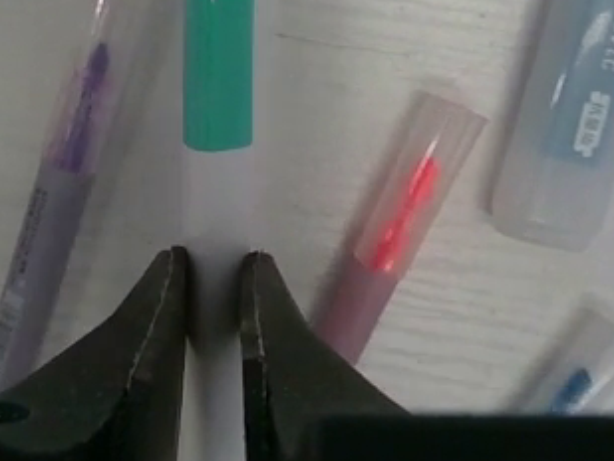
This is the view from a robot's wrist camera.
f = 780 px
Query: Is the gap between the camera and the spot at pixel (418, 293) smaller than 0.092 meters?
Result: No.
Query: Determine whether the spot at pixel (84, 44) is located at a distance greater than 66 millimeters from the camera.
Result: Yes.
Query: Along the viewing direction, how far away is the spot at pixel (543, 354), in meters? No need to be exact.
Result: About 0.19 meters.
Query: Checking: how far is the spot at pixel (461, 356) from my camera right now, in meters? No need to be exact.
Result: About 0.19 meters.
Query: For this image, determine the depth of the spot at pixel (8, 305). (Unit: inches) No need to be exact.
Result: About 7 inches.
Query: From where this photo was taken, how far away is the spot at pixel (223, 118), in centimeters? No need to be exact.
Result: About 14 centimeters.
